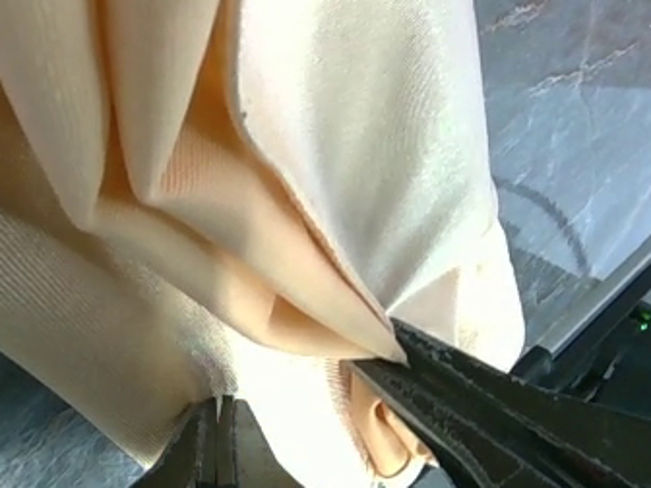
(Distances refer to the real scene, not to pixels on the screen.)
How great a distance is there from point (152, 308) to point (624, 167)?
0.803 ft

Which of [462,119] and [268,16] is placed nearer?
[268,16]

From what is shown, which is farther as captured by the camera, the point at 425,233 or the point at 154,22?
the point at 425,233

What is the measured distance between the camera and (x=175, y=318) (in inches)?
4.79

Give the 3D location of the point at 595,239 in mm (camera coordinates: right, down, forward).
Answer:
(111, -1, 334)

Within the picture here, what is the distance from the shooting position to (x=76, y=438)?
0.404 ft

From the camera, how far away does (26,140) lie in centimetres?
8.8

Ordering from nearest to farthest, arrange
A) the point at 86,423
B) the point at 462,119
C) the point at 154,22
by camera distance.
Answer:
the point at 154,22 → the point at 86,423 → the point at 462,119

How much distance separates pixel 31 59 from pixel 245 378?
8.4 cm

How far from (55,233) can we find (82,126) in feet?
0.068

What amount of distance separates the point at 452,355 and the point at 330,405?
33 mm

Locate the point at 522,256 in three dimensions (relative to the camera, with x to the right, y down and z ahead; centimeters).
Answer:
(6.5, 0.5, 26.5)

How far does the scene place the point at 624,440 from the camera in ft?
0.423

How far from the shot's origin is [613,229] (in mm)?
348

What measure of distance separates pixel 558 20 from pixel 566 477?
0.116 metres

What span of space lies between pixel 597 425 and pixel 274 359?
0.192 feet

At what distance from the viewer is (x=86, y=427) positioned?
12.3 cm

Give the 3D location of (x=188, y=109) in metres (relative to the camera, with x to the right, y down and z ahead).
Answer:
(-0.017, -0.017, 0.096)

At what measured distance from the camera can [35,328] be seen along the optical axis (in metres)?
0.099

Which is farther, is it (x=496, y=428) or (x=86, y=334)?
(x=496, y=428)

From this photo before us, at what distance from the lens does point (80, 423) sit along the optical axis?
0.122 m

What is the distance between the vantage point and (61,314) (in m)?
0.101

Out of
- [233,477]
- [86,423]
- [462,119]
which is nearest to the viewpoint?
[233,477]
